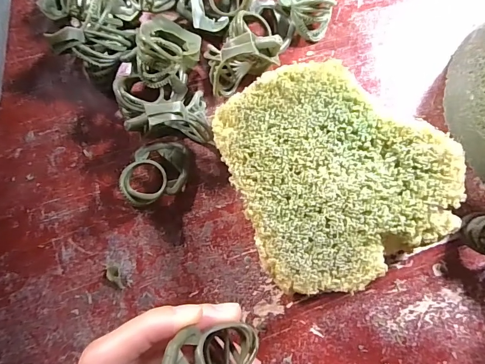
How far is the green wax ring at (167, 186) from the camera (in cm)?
18.5
